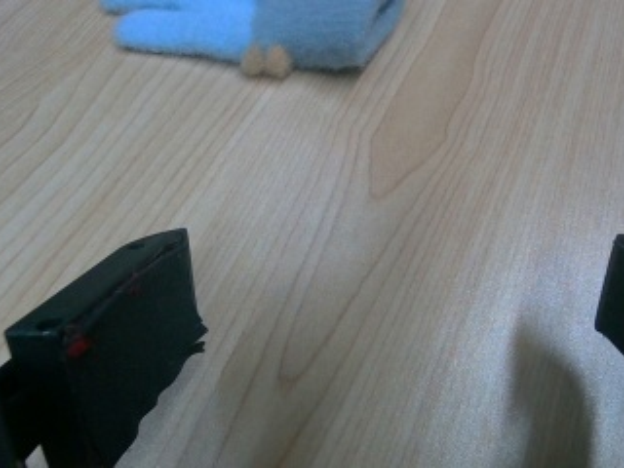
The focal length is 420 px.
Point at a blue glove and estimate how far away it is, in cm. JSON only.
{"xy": [326, 34], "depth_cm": 14.3}
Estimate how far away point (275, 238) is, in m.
0.12
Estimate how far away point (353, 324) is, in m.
0.11
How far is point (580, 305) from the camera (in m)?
0.11
